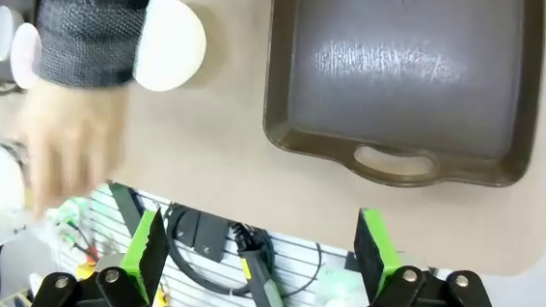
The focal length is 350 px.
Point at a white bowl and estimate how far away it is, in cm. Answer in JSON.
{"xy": [173, 41], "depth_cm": 39.2}
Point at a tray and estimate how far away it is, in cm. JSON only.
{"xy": [407, 45], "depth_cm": 32.7}
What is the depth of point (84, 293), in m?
0.098
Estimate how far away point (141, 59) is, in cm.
41.6
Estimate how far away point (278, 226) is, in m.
0.424
